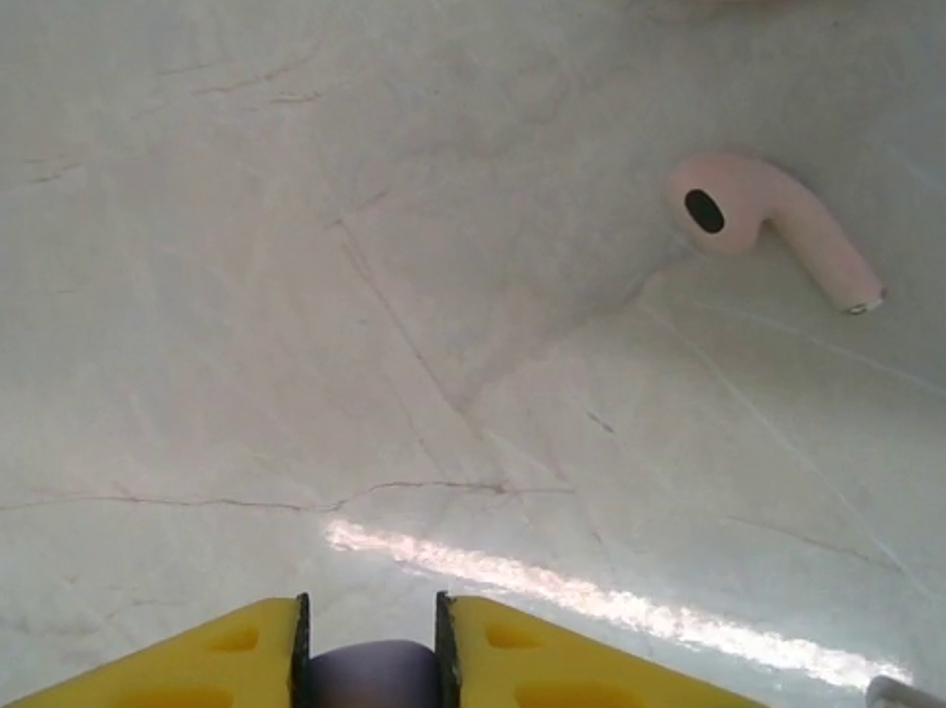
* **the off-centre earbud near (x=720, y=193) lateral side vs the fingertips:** right
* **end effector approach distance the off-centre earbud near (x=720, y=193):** 3 cm
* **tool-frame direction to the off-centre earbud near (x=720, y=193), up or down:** up
